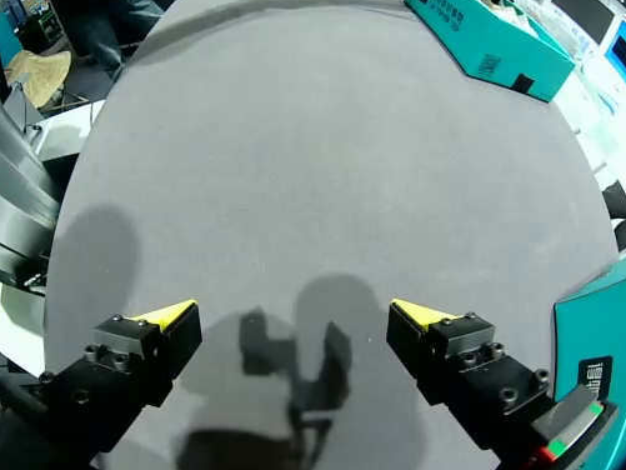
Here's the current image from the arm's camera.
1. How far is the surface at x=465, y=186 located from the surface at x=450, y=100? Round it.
16 centimeters
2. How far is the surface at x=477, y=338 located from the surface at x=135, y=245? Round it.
27 centimeters
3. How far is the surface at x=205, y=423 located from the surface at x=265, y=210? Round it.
21 centimeters
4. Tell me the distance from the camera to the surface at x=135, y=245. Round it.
22 centimeters
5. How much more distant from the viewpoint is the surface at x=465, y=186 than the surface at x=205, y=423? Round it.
10 centimeters
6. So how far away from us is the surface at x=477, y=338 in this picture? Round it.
7 centimeters
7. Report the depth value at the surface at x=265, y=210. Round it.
24 centimeters
